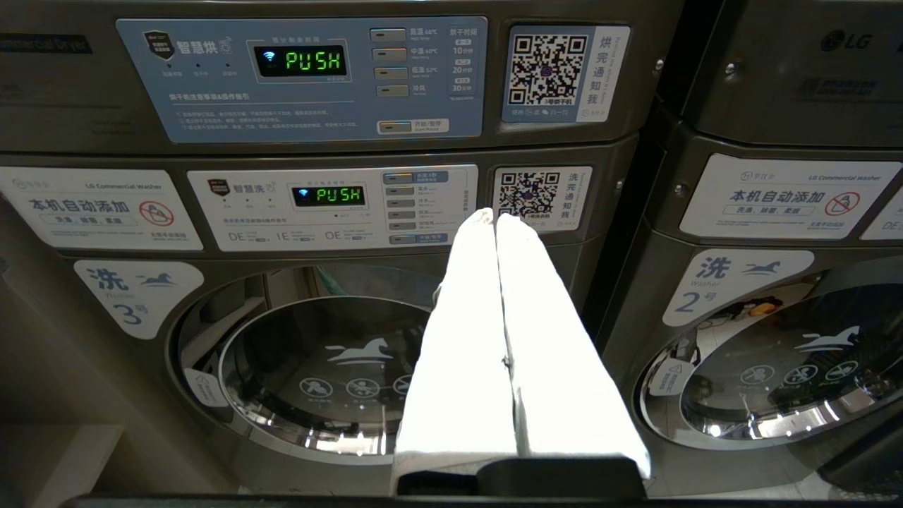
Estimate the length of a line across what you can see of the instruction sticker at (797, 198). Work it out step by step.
Actual size ≈ 19.7 cm
Endpoints: (693, 194), (872, 202)
Size in pixels = √((872 − 693)² + (202 − 194)²) = 179 px
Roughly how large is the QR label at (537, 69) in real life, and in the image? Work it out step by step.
Actual size ≈ 6.3 cm
Endpoints: (510, 69), (581, 69)
Size in pixels = 581 − 510 = 71 px
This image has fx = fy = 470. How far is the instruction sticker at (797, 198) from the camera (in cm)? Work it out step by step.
Depth = focal length × actual size / size in pixels = 470 × 19.7 / 179 = 51.7 cm
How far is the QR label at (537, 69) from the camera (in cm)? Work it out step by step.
Depth = focal length × actual size / size in pixels = 470 × 6.3 / 71 = 41.7 cm
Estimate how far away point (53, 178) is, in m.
0.456
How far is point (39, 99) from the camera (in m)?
0.396
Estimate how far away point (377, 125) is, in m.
0.419
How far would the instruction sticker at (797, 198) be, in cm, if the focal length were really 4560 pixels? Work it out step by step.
Depth = focal length × actual size / size in pixels = 4560 × 19.7 / 179 = 501.9 cm
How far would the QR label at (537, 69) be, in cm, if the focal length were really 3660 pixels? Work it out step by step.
Depth = focal length × actual size / size in pixels = 3660 × 6.3 / 71 = 324.8 cm
